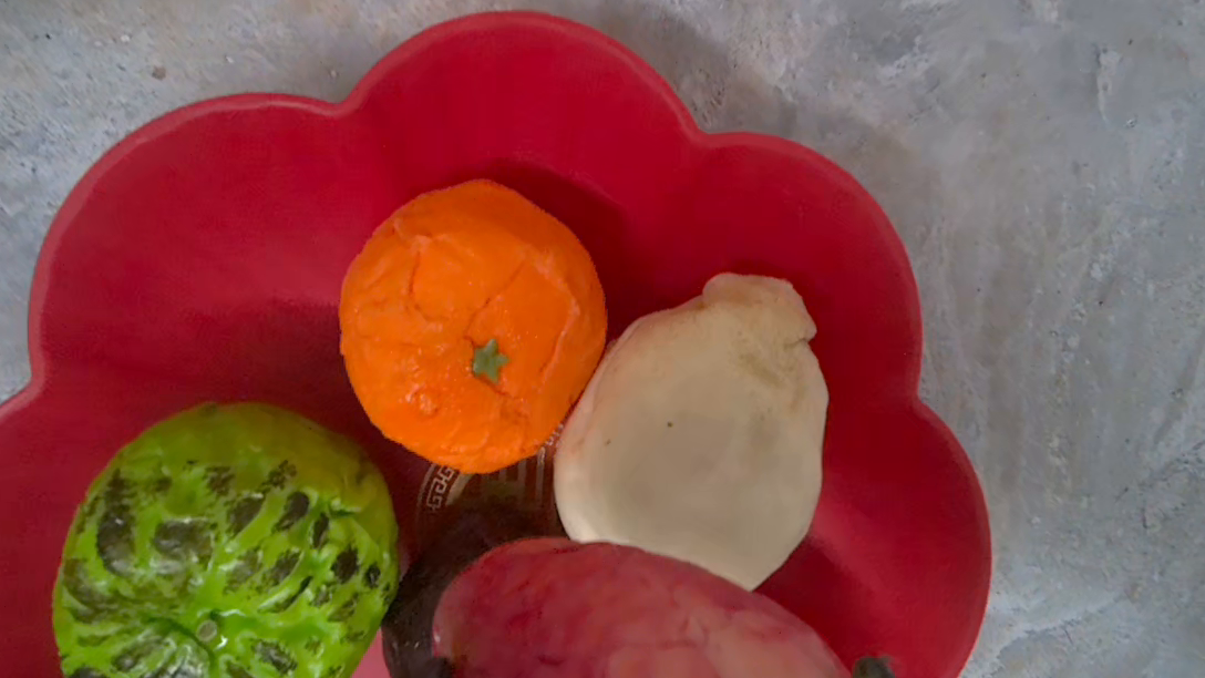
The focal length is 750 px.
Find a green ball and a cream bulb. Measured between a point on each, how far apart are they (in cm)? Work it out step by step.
Green ball: at (222, 582), depth: about 15.4 cm
Cream bulb: at (692, 423), depth: about 17.5 cm
Gap across the image: about 10.1 cm
Depth gap = 17.5 - 15.4 = 2.1 cm
Distance = sqrt(gap across the image^2 + depth gap^2) = sqrt(10.1^2 + 2.1^2) = 10.3 cm
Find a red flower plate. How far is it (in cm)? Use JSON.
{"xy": [205, 205], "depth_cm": 18.2}
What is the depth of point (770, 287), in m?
0.205
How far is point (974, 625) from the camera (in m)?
0.207
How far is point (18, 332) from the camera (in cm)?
21.0
